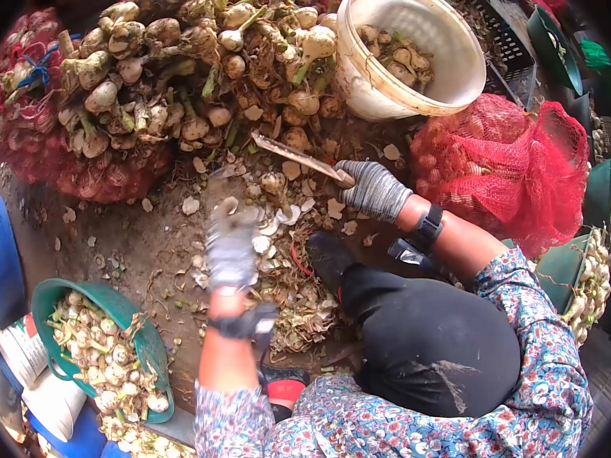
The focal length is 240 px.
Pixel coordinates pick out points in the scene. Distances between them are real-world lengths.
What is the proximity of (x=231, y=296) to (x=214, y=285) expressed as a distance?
1.11 inches

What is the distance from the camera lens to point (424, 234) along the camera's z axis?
295 mm

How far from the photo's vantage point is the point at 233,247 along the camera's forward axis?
30.6 cm

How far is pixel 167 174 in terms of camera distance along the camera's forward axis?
17.73 inches

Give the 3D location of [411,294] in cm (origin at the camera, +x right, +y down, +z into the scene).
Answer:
(12.1, 7.3, 24.0)

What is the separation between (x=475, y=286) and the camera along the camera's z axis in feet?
0.867

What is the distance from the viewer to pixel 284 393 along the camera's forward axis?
49.8 cm

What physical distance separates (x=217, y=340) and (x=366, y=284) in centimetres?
24.0

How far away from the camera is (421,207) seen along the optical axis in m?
0.301

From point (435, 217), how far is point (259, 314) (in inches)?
10.95

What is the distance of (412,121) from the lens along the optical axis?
19.34 inches

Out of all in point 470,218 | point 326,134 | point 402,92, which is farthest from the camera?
point 326,134

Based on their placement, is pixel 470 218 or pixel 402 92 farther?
pixel 470 218

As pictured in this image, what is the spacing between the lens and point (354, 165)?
32.9 centimetres

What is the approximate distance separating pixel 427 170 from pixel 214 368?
46.3 cm

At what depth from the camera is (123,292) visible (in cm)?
49.9

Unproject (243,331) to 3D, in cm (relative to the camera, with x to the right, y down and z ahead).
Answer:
(-8.5, 14.2, 29.6)

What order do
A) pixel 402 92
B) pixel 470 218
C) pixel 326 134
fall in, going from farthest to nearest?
pixel 326 134 > pixel 470 218 > pixel 402 92

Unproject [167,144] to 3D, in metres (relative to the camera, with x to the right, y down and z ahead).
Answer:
(-0.278, -0.173, 0.393)

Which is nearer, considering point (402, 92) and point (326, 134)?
point (402, 92)

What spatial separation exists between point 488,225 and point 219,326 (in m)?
0.504

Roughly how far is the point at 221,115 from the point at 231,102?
4.2cm
